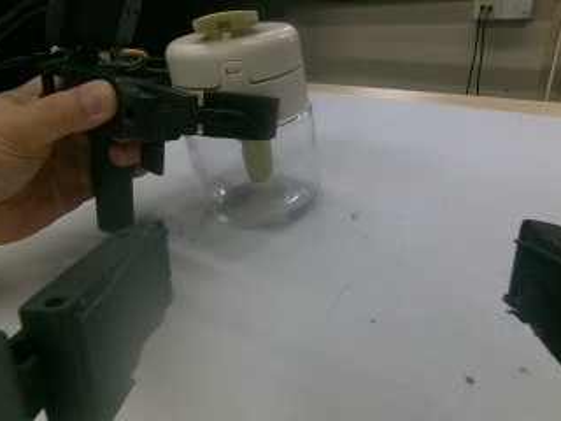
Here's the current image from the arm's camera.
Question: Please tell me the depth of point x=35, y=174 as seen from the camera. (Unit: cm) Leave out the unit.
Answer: 22.1

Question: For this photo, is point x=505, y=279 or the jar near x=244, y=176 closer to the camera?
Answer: point x=505, y=279

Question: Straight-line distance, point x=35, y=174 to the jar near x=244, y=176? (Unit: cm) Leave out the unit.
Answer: 11.6

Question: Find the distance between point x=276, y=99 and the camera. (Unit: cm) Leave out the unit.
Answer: 19.9

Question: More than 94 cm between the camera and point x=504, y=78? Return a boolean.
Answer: true

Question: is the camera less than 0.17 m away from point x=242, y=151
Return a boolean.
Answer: false

